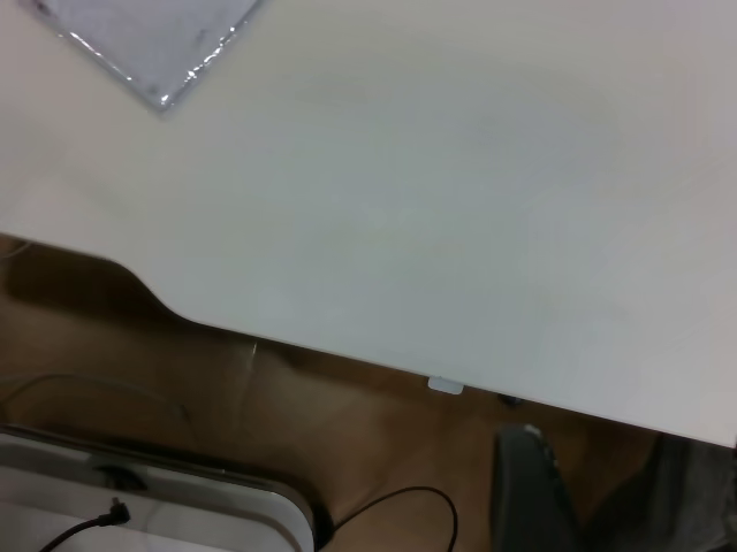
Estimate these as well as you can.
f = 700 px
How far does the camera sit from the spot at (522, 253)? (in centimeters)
43.5 centimetres
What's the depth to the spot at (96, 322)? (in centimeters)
88.6 centimetres
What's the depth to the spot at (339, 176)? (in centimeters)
43.4 centimetres
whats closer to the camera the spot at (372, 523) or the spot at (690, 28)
the spot at (690, 28)
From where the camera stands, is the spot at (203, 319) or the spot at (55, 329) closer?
the spot at (203, 319)
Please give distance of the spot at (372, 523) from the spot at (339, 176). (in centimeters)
59.6 centimetres
